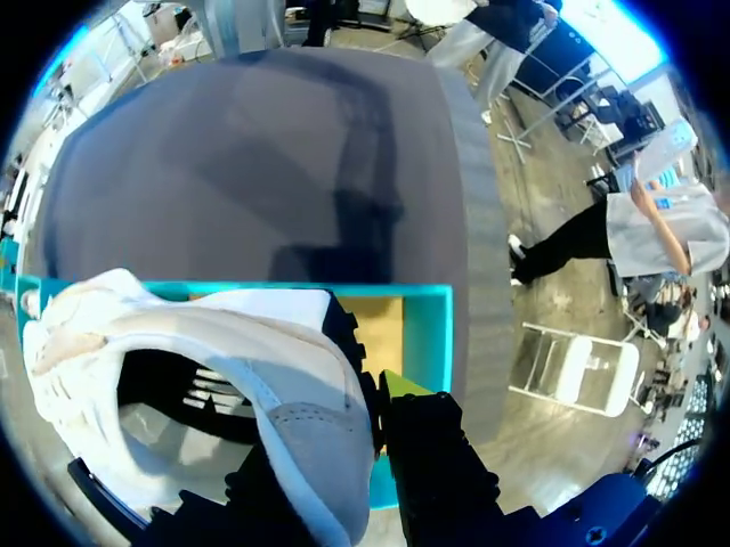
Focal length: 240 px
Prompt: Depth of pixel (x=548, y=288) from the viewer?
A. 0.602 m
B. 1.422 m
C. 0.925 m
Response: B

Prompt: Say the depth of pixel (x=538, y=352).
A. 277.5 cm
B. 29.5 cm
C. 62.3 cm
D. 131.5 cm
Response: D

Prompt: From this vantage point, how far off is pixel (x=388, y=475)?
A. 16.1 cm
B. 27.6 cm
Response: B

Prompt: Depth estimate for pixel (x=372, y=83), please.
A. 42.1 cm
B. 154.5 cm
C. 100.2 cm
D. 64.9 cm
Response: A

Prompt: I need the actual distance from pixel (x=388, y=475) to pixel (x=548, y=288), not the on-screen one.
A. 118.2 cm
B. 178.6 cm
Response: B

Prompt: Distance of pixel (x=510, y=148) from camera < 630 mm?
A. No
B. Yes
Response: A

